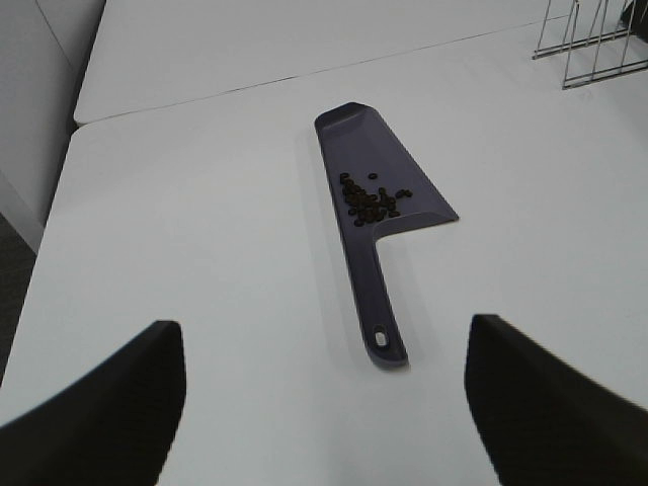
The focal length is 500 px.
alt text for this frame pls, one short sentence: A dark scoop with a handle holds a small pile of dark beans on a white surface.
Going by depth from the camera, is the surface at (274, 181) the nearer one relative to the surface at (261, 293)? no
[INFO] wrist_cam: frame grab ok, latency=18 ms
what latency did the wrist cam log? The wrist cam logged a latency of 18 ms.
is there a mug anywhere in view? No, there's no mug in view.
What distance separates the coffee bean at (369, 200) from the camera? about 505 millimetres
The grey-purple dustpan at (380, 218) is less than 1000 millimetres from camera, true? yes
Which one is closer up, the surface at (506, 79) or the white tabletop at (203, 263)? the white tabletop at (203, 263)
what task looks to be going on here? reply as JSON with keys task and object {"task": "likely picking up or moving a scoop of beans", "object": "dark scoop with beans in it"}
